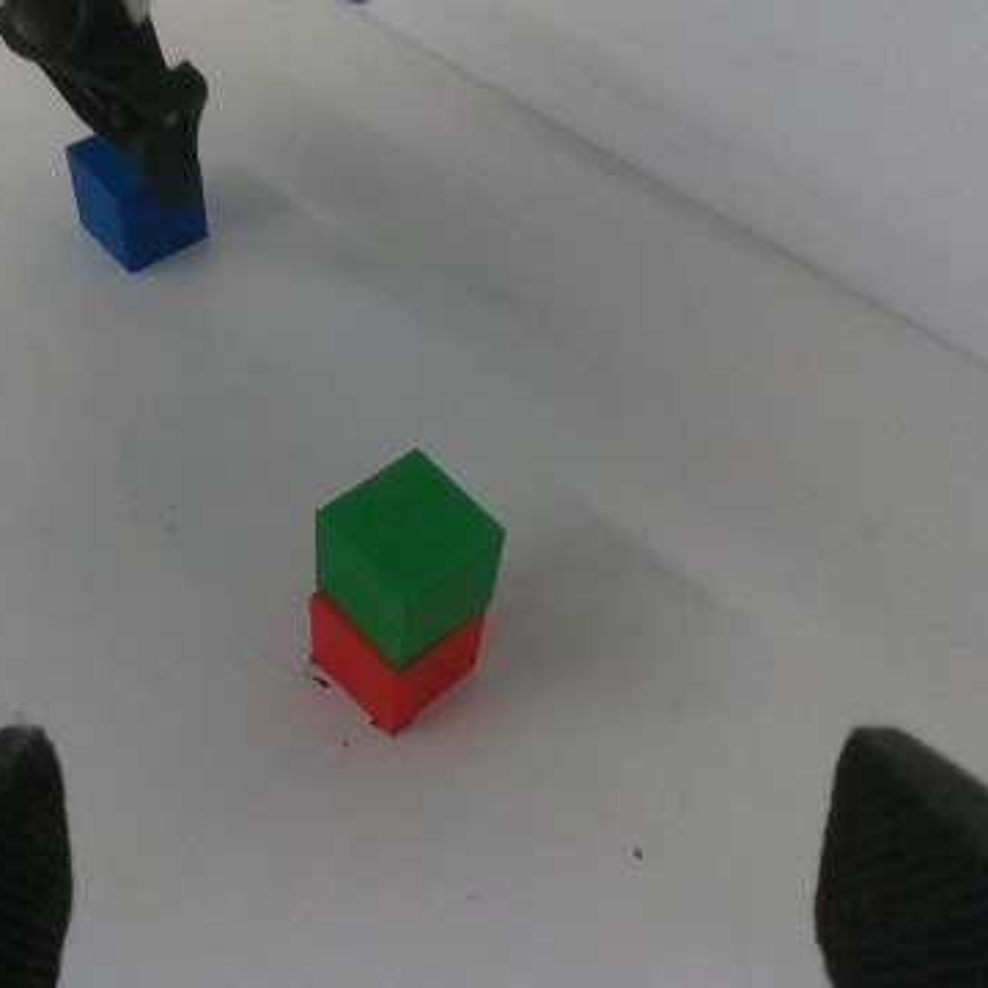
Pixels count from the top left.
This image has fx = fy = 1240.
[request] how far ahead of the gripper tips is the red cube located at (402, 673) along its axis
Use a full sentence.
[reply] Along the gripper's pointing direction, the red cube located at (402, 673) lies ahead of the fingertips by 12.6 inches.
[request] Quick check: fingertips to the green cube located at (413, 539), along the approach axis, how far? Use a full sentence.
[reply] Moving straight along its axis, the tool tip reaches the level of the green cube located at (413, 539) after 12.0 inches.
